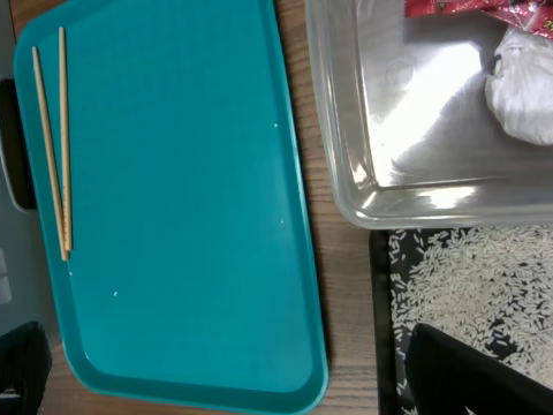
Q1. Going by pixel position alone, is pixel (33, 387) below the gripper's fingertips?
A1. Yes.

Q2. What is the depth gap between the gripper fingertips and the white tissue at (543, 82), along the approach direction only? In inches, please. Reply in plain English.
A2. The gripper's remaining advance to be level with the white tissue at (543, 82) is 5.7 inches.

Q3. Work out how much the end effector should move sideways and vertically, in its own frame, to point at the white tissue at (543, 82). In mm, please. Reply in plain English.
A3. To center the white tissue at (543, 82) on the tool axis, the gripper moves 175 millimeters right and 48 millimeters up.

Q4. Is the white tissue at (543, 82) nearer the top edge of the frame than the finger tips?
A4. Yes.

